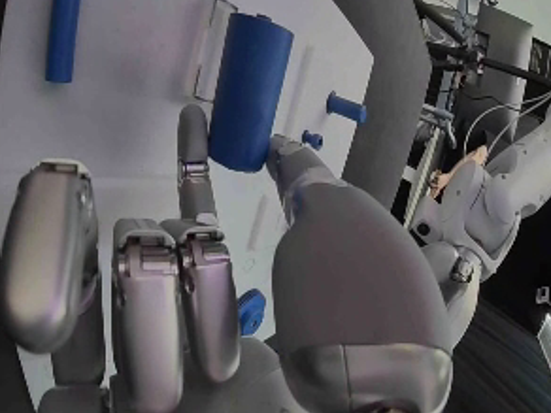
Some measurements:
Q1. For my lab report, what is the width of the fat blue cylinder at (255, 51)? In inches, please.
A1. 1.1 inches

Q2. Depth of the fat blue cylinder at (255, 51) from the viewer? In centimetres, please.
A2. 10.5 centimetres

